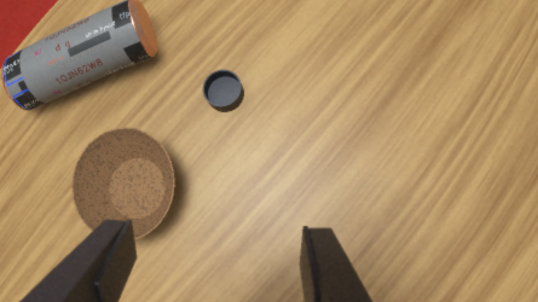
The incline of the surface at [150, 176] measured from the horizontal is 0 degrees.
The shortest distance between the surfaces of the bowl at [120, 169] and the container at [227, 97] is 0.049 meters.
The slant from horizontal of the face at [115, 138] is 64 degrees.
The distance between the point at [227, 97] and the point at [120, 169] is 0.104 meters.
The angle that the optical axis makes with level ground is 78 degrees.
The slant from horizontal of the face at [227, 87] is 0 degrees.
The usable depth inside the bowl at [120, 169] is 0.030 meters.
